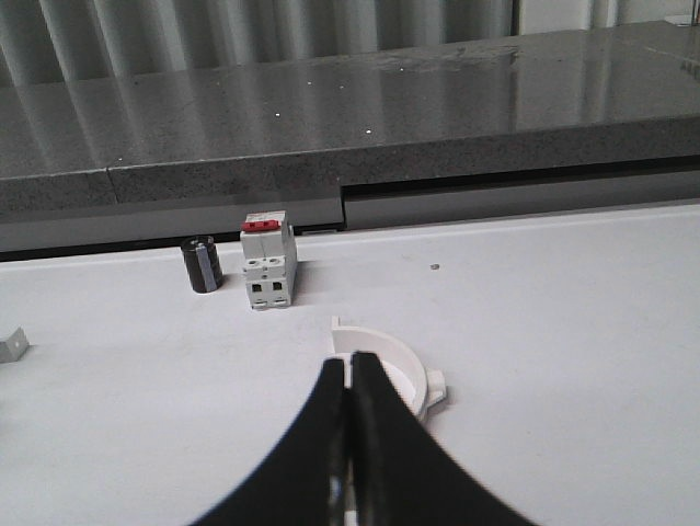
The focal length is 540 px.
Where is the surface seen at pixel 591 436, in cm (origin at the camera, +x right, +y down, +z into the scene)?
(13.9, 10.0, 31.8)

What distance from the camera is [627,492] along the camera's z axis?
285mm

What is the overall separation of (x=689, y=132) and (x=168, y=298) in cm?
51.0

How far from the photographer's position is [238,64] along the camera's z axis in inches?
42.15

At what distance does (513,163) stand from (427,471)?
49.5cm

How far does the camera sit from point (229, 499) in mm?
67

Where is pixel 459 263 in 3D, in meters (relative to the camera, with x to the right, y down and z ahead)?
(0.102, 0.000, 0.501)

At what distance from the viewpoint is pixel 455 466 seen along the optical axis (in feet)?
0.243

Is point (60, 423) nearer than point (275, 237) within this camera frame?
Yes

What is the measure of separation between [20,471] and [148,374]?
0.099 metres

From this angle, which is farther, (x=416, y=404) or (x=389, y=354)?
(x=389, y=354)

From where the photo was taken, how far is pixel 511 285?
0.460 m

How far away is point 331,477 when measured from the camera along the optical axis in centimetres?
7.2

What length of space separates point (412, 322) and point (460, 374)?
6.9 centimetres

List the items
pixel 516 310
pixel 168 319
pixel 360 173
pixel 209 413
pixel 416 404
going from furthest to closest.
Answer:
pixel 360 173 → pixel 168 319 → pixel 516 310 → pixel 209 413 → pixel 416 404

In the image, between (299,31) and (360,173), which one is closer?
(360,173)

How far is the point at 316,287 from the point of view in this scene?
0.490 metres

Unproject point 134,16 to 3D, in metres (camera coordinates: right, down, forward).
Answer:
(-0.422, -0.481, 1.050)

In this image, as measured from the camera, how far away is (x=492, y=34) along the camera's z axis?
1036 mm

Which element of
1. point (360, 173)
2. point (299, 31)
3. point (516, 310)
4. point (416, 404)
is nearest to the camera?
point (416, 404)

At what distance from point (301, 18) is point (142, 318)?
0.762 metres

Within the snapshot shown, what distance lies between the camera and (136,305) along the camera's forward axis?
49.5cm

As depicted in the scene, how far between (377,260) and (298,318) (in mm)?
111
